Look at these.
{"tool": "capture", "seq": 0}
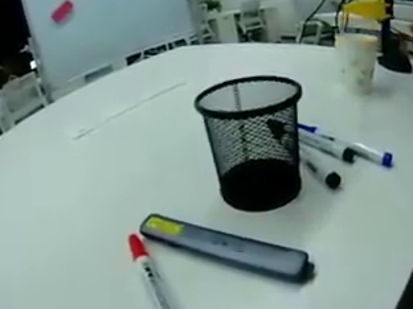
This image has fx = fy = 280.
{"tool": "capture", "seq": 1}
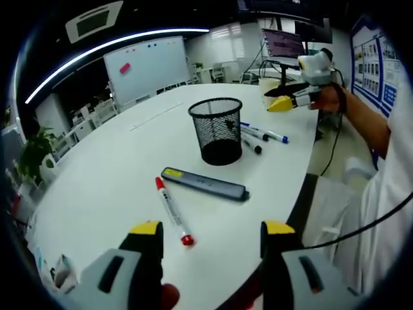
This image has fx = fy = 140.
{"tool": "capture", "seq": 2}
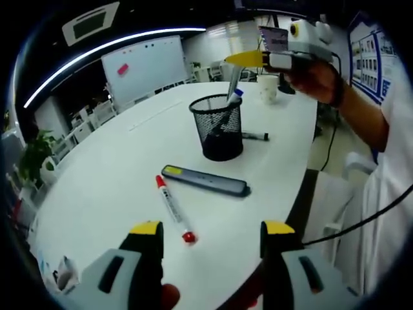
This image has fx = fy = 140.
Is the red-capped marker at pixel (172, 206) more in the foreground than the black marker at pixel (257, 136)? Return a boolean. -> true
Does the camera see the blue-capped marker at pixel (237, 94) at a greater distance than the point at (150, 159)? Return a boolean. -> false
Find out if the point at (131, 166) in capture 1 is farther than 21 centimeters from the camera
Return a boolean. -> true
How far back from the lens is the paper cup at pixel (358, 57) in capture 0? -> around 38.9 centimeters
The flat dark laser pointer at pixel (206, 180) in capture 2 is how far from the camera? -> around 19.9 centimeters
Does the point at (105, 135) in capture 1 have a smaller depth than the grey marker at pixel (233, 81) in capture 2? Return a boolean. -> false
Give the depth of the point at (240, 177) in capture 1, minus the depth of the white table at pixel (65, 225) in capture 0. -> -8.1 centimeters
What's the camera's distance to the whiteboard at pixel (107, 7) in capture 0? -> around 121.5 centimeters
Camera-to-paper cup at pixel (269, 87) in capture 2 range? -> around 37.5 centimeters
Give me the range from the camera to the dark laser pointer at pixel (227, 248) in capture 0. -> around 20.0 centimeters
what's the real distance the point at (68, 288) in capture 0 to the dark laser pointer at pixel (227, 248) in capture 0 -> around 15.4 centimeters
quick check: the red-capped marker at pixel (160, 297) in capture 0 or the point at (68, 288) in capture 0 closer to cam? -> the red-capped marker at pixel (160, 297) in capture 0
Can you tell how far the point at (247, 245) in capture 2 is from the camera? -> around 12.7 centimeters
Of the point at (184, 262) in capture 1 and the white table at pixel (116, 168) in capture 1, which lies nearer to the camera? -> the point at (184, 262) in capture 1
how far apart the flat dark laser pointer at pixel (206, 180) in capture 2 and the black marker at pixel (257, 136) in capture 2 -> around 14.8 centimeters
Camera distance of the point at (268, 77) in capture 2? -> around 35.7 centimeters
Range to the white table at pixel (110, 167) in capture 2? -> around 30.7 centimeters
